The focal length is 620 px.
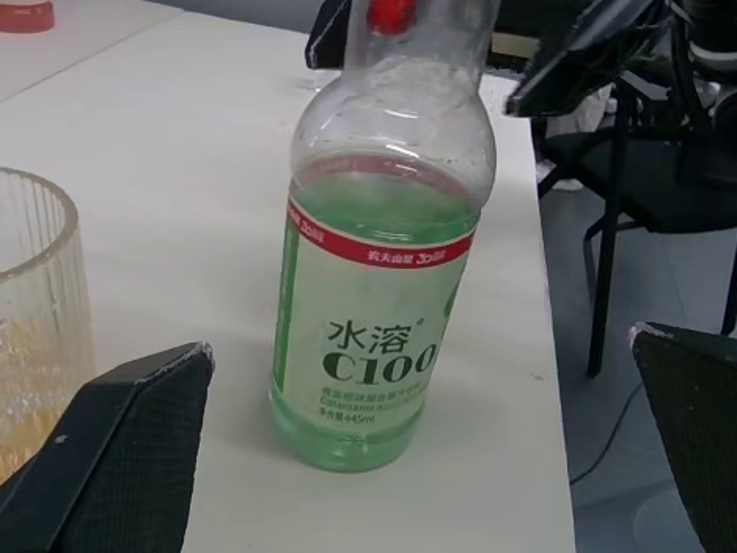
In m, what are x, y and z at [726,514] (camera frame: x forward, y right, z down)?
(0.076, 0.045, 0.030)

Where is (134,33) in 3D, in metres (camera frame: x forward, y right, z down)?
(0.606, -0.230, -0.238)

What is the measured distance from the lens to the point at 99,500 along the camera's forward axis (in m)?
0.061

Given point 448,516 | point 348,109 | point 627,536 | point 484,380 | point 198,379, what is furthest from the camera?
point 627,536

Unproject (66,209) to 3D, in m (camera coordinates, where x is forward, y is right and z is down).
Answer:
(0.186, -0.091, -0.020)

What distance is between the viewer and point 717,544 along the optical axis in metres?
0.078

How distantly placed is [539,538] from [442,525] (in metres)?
0.037

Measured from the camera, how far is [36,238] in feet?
0.644

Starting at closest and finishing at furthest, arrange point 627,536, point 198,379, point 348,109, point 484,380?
point 198,379, point 348,109, point 484,380, point 627,536

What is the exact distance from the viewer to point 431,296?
19.5 centimetres

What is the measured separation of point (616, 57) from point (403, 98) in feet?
0.205

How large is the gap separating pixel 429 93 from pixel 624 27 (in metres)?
0.057

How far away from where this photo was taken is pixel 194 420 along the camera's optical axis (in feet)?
0.293

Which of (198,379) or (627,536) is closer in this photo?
(198,379)

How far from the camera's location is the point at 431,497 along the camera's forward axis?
0.232 m

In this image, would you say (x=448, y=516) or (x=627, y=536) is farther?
(x=627, y=536)

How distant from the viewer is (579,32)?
16.6 cm

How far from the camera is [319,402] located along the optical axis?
0.215 meters

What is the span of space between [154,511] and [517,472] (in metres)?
0.203

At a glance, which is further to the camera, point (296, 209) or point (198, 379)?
point (296, 209)

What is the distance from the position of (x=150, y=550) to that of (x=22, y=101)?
46.8 cm

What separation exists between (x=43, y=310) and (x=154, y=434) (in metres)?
0.110

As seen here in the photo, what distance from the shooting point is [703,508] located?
3.21 inches
